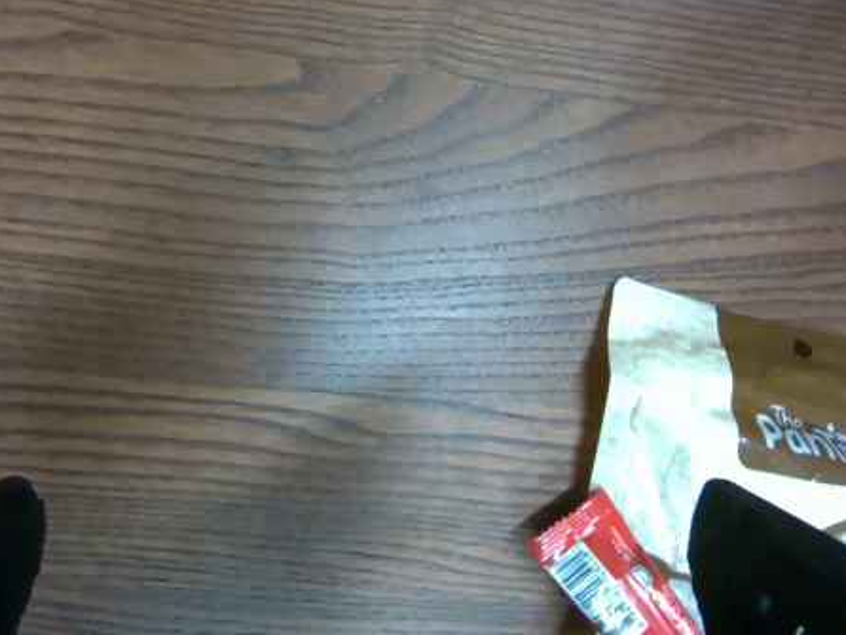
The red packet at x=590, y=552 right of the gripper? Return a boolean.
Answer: True
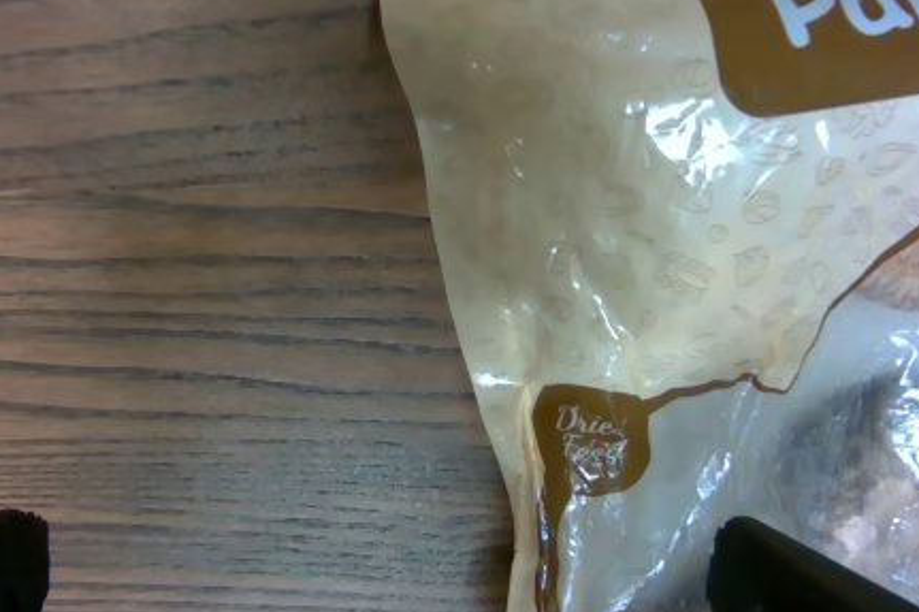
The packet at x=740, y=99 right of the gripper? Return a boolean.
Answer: True
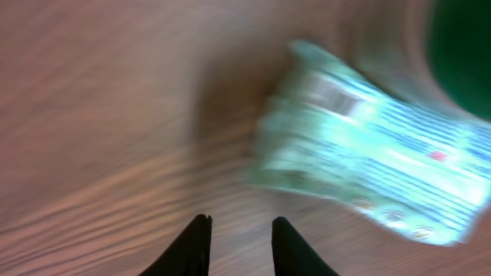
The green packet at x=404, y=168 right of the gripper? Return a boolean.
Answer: True
